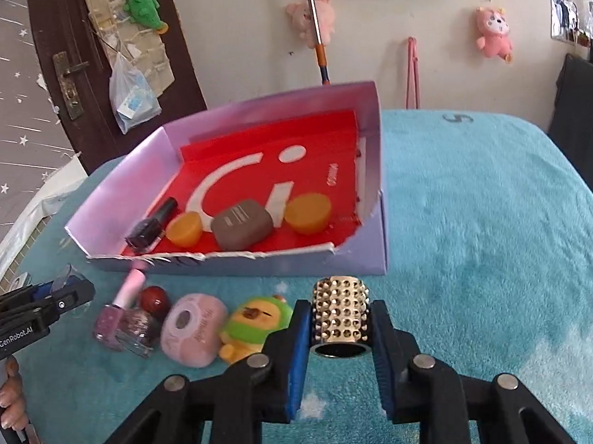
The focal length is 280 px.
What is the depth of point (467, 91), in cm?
105.8
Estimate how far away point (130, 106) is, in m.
0.697
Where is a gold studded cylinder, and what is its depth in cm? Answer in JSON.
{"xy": [341, 316], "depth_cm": 10.7}
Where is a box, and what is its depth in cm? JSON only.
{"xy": [380, 212], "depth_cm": 14.3}
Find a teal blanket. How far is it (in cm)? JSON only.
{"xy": [499, 217], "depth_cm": 20.1}
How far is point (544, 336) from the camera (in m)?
0.128
